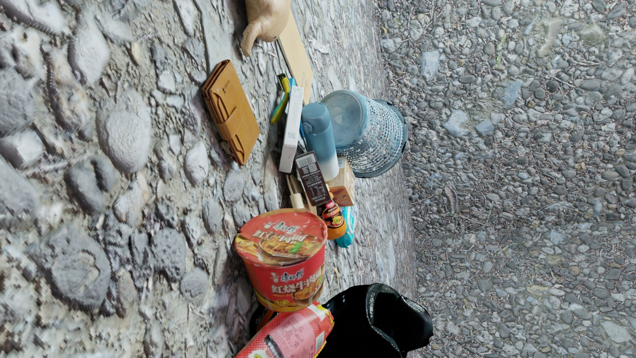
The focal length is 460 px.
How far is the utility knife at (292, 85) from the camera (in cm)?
103.7
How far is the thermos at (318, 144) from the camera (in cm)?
101.3
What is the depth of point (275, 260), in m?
0.64
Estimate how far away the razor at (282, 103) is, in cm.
90.7
